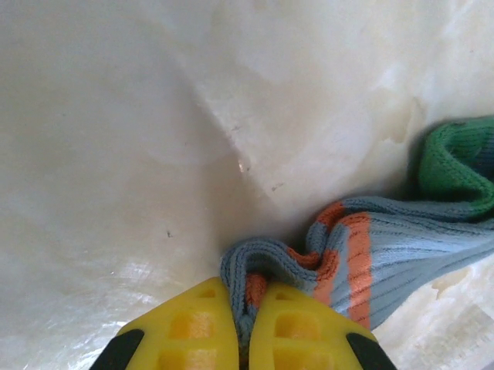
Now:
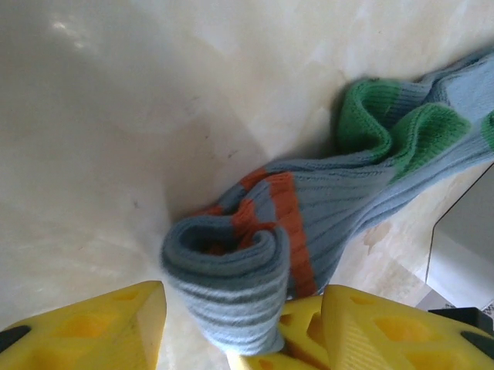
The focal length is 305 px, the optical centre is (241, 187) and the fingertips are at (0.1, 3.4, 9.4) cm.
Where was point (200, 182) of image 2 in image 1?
[240, 214]
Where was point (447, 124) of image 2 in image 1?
out of view
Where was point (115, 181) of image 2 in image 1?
[147, 211]
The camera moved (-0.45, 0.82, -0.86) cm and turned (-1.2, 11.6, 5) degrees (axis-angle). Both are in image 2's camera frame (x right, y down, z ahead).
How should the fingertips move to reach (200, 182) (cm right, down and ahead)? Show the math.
Match in image 1: (240, 214)
Lens distortion: small
Corrected for the turn = (240, 214) rotated by (1.2, -11.6, -5) degrees = (180, 211)
Shift in y = 211 - 182 = 29 px
Pixels from centre = 211 - 187 = 24 px
Depth = (focal length * move down - pixels from centre * move ahead) / shift = (305 * 0.82 - 24 * (-0.86)) / 29 = (250.1 - (-20.64)) / 29 = 270.74 / 29 = 9.3 cm
Right of the camera = (x - centre x) * depth / focal length = (200 - 241) * 9.3 / 305 = -1.3 cm
Down from the camera = (y - centre y) * depth / focal length = (182 - 187) * 9.3 / 305 = -0.2 cm
Offset = (right, down, depth) - fingertips = (-1.3, -0.2, 9.3) - (0.1, 3.4, 9.4) = (-1.4, -3.6, -0.1) cm
If I closed now, would that point be between the fingertips? no
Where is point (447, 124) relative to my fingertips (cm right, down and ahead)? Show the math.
Match in image 1: out of view, so can't triangulate
Estimated depth ~ 11.5 cm
Right of the camera = (x - centre x) * depth / focal length = (447 - 241) * 11.5 / 305 = 7.8 cm
Down from the camera = (y - centre y) * depth / focal length = (124 - 187) * 11.5 / 305 = -2.4 cm
Offset = (right, down, depth) - fingertips = (7.8, -2.4, 11.5) - (0.1, 3.4, 9.4) = (7.7, -5.8, 2.1) cm
If I closed now, would that point be between the fingertips? no
